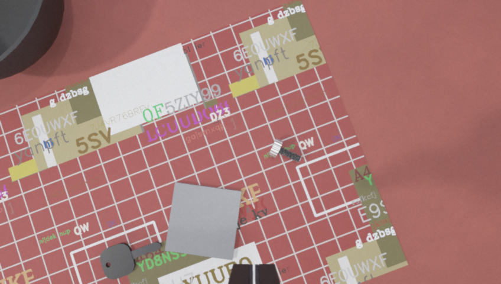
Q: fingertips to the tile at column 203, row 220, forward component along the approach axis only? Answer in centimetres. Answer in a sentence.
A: Moving straight along its axis, the tool tip reaches the level of the tile at column 203, row 220 after 8.8 cm.
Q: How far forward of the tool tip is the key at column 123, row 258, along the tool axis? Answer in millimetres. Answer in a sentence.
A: To be level with the key at column 123, row 258, the gripper must still advance 85 mm.
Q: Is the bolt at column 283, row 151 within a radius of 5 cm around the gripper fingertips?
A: nope
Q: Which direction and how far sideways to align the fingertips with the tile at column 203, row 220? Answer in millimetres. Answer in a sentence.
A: The TCP must translate sideways to align with the tile at column 203, row 220, by 39 mm to the left.
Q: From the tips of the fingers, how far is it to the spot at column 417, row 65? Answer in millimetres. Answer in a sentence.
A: The gap from the gripper tips to the spot at column 417, row 65 is around 209 mm.
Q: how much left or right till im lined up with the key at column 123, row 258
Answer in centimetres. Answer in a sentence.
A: Laterally, the key at column 123, row 258 lies away from the gripper tips by 10.3 cm to the left.
